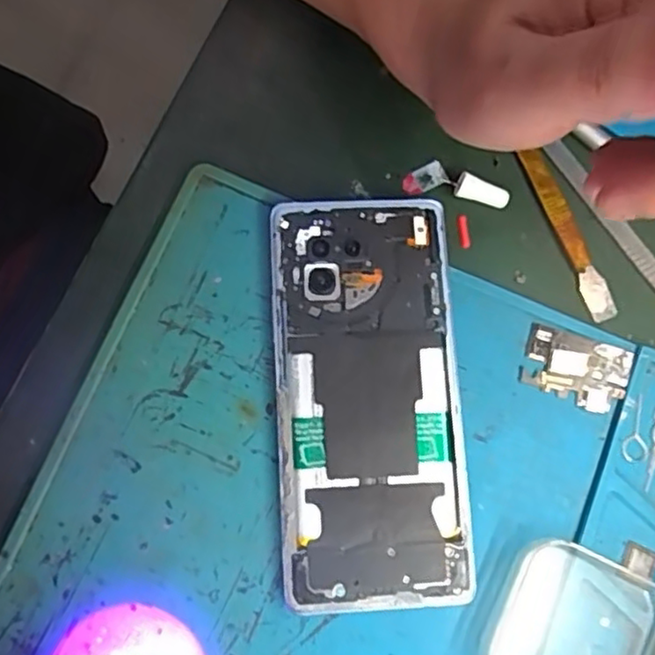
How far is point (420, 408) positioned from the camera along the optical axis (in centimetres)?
26.1

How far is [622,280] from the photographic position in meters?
0.287

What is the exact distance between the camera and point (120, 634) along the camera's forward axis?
9.72 inches

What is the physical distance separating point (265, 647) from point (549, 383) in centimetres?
15.6

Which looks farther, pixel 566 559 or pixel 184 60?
pixel 184 60

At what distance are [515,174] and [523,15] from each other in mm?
131

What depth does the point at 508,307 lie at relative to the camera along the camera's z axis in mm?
280

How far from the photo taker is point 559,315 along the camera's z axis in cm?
28.1

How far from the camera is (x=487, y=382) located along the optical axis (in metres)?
0.274

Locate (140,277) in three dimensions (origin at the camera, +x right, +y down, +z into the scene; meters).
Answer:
(-0.079, -0.021, 0.273)

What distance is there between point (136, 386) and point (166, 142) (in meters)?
0.108

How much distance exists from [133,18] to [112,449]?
1.065 m

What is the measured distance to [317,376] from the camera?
261mm

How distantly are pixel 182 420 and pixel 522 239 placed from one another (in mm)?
167

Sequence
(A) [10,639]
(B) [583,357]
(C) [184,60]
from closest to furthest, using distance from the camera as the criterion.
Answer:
(A) [10,639], (B) [583,357], (C) [184,60]

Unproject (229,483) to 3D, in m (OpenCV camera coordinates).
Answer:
(-0.040, 0.063, 0.260)

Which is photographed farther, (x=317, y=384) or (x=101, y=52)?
(x=101, y=52)

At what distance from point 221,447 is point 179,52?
103.7 cm

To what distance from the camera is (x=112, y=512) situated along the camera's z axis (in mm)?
255

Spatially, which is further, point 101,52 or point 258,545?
point 101,52

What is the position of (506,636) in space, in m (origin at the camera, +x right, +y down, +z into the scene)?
(0.069, 0.119, 0.250)

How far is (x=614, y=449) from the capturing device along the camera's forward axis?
0.892 feet

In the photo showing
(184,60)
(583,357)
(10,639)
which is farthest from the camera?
(184,60)
